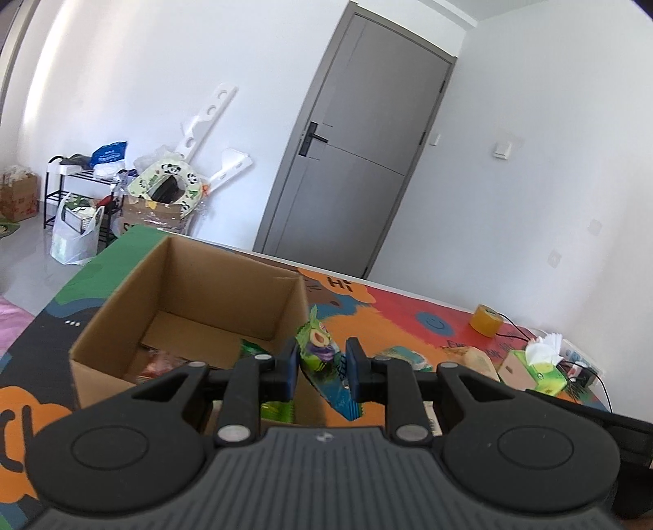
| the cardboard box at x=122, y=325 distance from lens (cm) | 20 |
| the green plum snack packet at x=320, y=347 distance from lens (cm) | 14 |
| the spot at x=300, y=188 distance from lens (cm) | 194 |
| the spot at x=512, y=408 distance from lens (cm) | 6 |
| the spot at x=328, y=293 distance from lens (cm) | 56 |
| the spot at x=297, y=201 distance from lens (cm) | 197 |
